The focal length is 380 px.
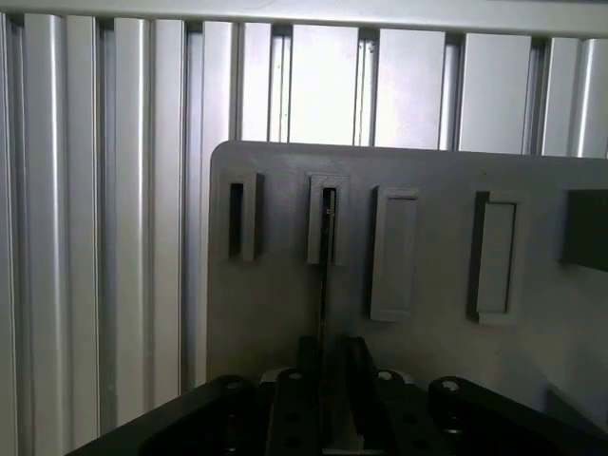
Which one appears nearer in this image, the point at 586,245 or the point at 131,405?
the point at 586,245

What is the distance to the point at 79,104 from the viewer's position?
0.171m

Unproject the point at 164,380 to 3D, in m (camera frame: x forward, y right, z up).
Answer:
(0.181, -0.067, -0.072)

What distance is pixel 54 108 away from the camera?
17.0cm

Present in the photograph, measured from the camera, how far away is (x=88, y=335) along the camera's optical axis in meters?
0.179

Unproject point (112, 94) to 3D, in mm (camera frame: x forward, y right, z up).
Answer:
(172, -89, 64)

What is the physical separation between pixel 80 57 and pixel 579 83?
231 mm

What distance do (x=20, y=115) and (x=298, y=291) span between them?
15.3cm

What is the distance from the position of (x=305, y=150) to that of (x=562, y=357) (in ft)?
0.508

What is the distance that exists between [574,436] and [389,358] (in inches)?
3.86

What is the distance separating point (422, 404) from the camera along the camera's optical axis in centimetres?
9.0

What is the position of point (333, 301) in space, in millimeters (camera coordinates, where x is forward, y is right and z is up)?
(170, 14, -31)

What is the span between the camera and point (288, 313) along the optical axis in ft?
0.559

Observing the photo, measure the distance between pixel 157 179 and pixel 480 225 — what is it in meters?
0.148

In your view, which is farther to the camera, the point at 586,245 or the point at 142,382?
the point at 142,382

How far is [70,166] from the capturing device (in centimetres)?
17.3

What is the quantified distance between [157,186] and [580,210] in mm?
189

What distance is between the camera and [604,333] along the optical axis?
0.174 meters

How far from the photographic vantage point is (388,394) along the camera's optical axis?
0.315 ft

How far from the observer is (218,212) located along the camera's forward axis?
14.8 centimetres
